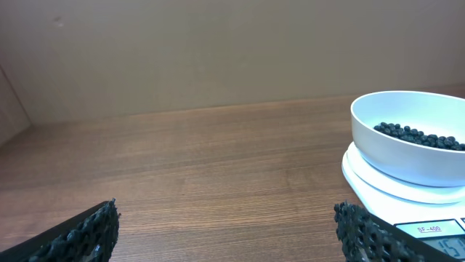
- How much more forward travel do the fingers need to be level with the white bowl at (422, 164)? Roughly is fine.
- That'd be 13 cm.
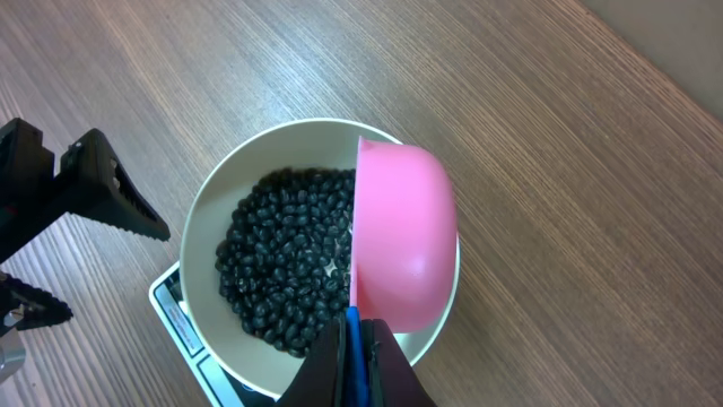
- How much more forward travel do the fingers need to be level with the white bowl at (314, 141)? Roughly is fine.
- That'd be 17 cm.
